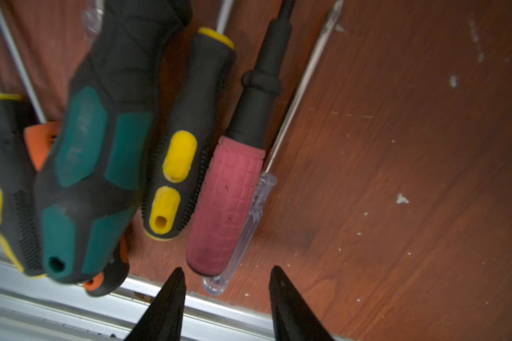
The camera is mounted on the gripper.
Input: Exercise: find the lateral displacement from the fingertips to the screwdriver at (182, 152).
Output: left: 17mm
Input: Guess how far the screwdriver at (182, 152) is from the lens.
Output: about 77mm
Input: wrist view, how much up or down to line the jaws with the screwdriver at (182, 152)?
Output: up: 58mm
